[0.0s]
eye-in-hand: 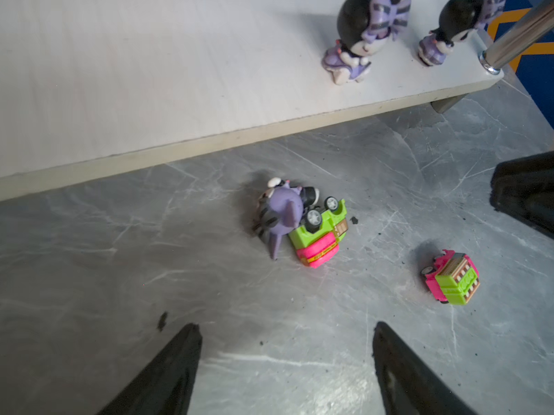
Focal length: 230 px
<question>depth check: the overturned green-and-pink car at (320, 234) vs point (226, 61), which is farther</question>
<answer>the overturned green-and-pink car at (320, 234)</answer>
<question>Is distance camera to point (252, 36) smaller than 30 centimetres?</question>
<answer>yes</answer>
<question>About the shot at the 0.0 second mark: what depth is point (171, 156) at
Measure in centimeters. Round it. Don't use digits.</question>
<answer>thirteen centimetres</answer>
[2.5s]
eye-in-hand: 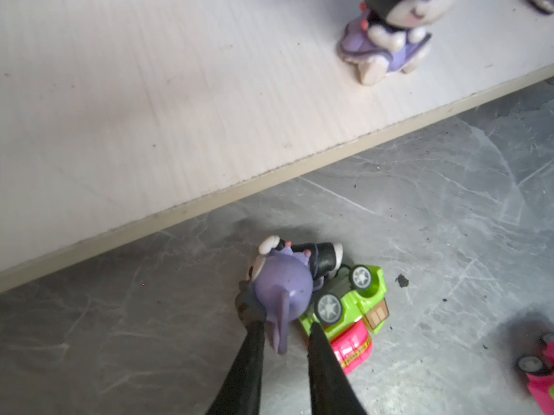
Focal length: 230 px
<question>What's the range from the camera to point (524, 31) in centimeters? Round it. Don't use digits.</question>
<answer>eleven centimetres</answer>
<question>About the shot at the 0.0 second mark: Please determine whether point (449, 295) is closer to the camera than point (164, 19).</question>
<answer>no</answer>
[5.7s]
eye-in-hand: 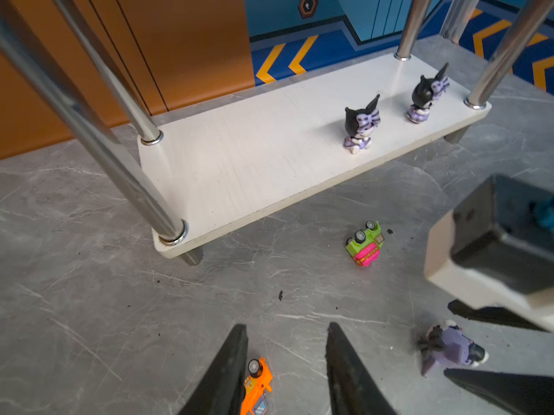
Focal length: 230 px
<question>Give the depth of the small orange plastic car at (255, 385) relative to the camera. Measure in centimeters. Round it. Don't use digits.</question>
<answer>twenty-one centimetres</answer>
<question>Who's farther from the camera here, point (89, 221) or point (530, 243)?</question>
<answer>point (89, 221)</answer>
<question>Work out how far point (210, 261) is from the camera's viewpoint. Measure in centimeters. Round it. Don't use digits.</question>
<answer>thirty-one centimetres</answer>
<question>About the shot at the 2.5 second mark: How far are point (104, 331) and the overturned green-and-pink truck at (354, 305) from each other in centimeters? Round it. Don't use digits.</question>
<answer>thirteen centimetres</answer>
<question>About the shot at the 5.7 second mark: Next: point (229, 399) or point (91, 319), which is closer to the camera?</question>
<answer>point (229, 399)</answer>
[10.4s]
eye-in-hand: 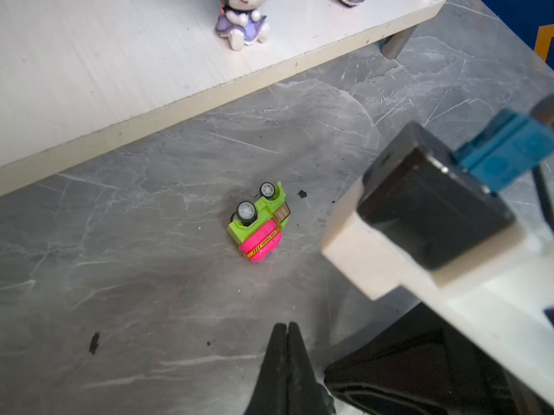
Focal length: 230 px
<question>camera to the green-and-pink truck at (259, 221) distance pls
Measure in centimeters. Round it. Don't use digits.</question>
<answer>sixteen centimetres</answer>
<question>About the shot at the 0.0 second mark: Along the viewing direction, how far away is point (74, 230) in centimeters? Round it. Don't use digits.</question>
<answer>fifteen centimetres</answer>
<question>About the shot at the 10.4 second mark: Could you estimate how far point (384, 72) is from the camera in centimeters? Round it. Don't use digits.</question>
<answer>twenty-seven centimetres</answer>
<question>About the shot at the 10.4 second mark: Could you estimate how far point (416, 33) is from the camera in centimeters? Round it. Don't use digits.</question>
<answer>thirty-one centimetres</answer>
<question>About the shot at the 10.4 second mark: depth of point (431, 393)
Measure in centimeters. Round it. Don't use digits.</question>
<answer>nine centimetres</answer>
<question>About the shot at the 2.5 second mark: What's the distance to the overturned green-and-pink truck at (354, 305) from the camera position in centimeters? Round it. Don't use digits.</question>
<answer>eleven centimetres</answer>
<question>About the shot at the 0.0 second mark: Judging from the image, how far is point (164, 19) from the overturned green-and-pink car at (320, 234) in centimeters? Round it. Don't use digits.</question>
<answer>sixteen centimetres</answer>
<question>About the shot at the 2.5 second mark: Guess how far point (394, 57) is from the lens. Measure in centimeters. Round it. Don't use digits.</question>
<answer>nine centimetres</answer>
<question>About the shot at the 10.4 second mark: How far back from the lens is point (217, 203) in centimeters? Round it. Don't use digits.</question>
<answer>nineteen centimetres</answer>
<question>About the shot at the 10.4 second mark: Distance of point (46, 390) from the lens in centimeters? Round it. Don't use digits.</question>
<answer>fourteen centimetres</answer>
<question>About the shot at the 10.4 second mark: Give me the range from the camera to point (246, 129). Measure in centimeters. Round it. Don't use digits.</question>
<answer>twenty-one centimetres</answer>
